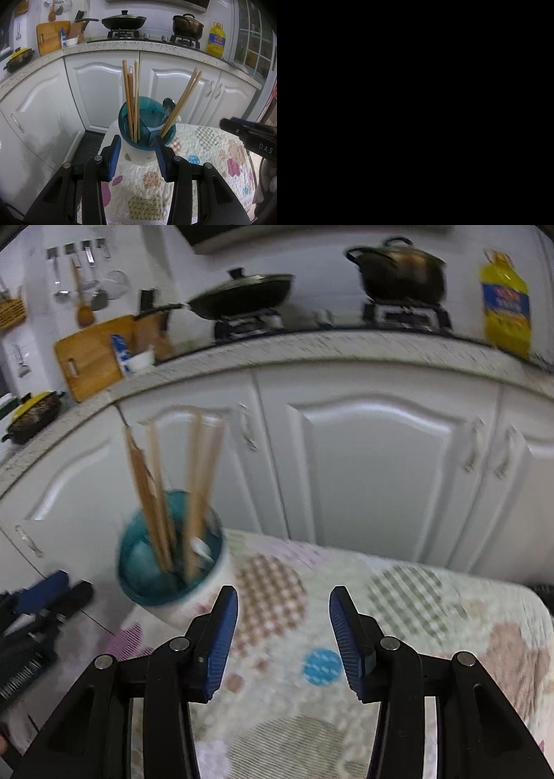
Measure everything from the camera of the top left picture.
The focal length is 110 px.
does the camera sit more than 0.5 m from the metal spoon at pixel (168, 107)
no
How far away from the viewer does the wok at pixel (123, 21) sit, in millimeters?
Estimated at 477 mm.
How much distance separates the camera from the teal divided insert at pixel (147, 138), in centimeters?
Roughly 23.3 cm.
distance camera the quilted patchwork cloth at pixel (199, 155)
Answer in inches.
About 10.9 in.
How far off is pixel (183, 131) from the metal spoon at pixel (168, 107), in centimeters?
approx 18.1 cm
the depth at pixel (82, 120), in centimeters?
I'd say 80.2 cm.
